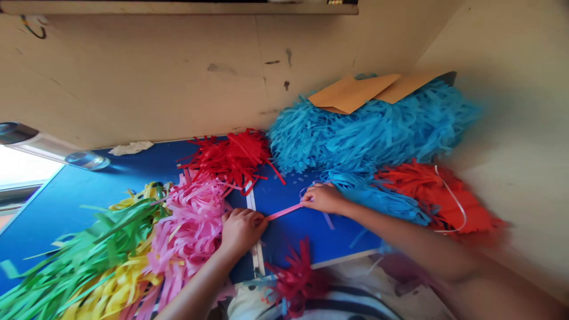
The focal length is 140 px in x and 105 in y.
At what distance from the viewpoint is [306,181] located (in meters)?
0.441

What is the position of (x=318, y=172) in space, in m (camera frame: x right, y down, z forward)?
(0.096, 0.054, 0.452)

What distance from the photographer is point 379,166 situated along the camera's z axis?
0.435 m

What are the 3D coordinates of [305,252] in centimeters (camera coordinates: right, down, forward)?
(3.9, 27.3, 31.2)

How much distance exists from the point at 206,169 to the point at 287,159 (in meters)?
0.259

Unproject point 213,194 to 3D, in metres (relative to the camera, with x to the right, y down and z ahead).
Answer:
(-0.196, 0.119, 0.367)

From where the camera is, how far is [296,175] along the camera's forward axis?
0.449 metres

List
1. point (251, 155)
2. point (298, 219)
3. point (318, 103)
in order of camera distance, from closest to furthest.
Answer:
point (298, 219)
point (318, 103)
point (251, 155)

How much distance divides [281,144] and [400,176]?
38.4cm

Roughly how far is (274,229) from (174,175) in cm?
39.1

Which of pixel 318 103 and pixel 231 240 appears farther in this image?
pixel 318 103

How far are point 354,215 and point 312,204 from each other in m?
0.094

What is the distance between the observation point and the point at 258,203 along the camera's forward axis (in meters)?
0.397

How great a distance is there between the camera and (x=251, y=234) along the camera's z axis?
0.966ft

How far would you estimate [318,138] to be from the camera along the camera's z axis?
42.1 cm

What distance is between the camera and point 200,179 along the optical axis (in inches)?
16.79

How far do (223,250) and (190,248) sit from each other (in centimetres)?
8.4

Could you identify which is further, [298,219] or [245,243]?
[298,219]

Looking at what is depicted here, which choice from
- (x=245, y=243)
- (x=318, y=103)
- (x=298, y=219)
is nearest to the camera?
(x=245, y=243)

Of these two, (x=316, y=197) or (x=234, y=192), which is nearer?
(x=316, y=197)

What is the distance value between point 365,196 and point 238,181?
1.239 ft

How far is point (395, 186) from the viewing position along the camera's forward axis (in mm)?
407

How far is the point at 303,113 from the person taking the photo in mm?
403
